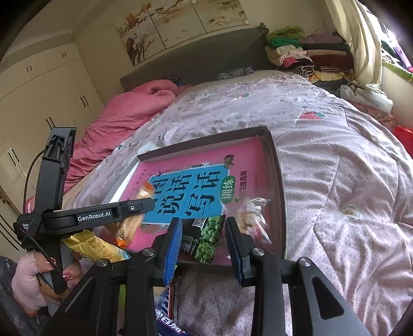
Q: Report the depth value at the yellow packet located at (93, 248). Measure in centimeters. A rough figure will do.
A: 10 cm.
Q: Camera distance of pixel (174, 207) (centimeters)? A rough figure will do.
A: 22 cm.
Q: If you measured straight from the lilac quilt located at (335, 168) to the black green-pea packet located at (207, 237) with a ruler, what would you get (centimeters)? A rough figure will do.
A: 19 cm.
Q: Is pixel (184, 263) in front of the lilac quilt located at (335, 168), as seen from the camera? (Y/N)
A: Y.
Q: how far away is the black green-pea packet located at (207, 237) from the camera in this shot
Measure in centimeters. A rough figure will do.
A: 14 cm.
